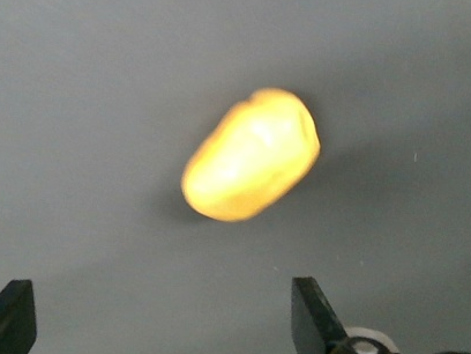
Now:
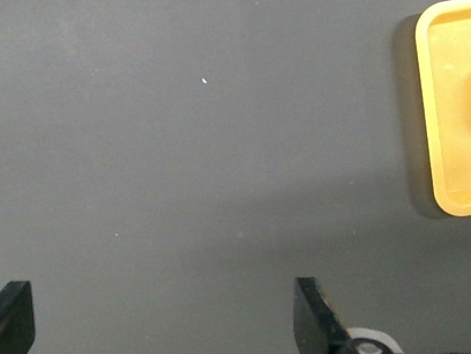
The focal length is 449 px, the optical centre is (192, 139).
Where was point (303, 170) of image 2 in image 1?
[306, 55]
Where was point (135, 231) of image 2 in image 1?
[20, 212]
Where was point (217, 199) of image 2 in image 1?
[152, 134]
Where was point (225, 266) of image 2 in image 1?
[189, 247]
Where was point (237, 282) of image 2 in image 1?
[213, 270]
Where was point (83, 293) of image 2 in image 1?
out of view
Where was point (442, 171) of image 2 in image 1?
out of view
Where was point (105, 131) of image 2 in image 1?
out of view
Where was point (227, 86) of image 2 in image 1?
out of view
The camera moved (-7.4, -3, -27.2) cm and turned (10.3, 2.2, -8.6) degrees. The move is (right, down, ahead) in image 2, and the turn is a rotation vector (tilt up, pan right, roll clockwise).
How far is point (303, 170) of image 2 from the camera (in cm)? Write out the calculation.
Same point in image 1: (306, 55)
Lens distortion: small
Corrected for the turn = (306, 55) rotated by (-10.3, -2.2, 8.6) degrees = (291, 153)
Parallax in y = 153 - 170 = -17 px
Pixels from centre = 153 - 139 = 14 px
Depth = (focal length * move down - pixels from centre * move ahead) / parallax = (449 * (-3) - 14 * (-27.2)) / (-17) = (-1347 - (-380.8)) / (-17) = -966.2 / (-17) = 56.8 cm
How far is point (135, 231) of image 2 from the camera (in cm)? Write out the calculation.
Same point in image 1: (20, 212)
Lens distortion: small
Corrected for the turn = (20, 212) rotated by (-10.3, -2.2, 8.6) degrees = (-24, 270)
Parallax in x = -24 - 135 = -159 px
Pixels from centre = -24 - 192 = -216 px
Depth = (focal length * move right - pixels from centre * move ahead) / parallax = (449 * (-7.4) - (-216) * (-27.2)) / (-159) = (-3322.6 - 5875.2) / (-159) = -9197.8 / (-159) = 57.8 cm
